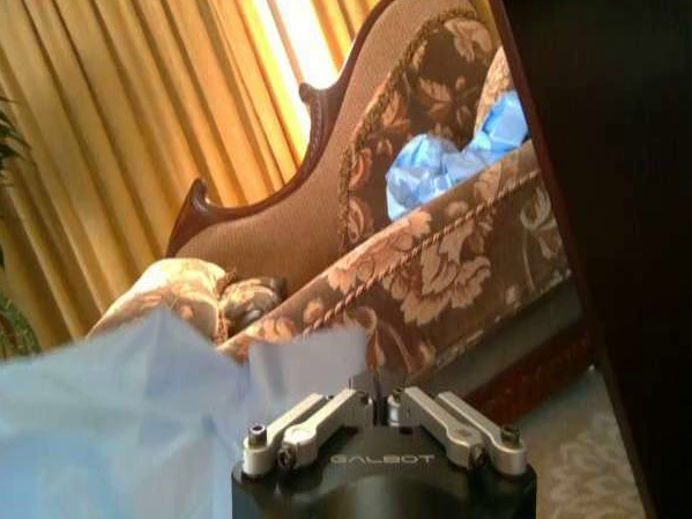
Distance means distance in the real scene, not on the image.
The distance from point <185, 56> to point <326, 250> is 1.30 m.
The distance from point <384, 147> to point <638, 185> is 1.04 m.
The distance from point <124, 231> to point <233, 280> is 1.14 m.
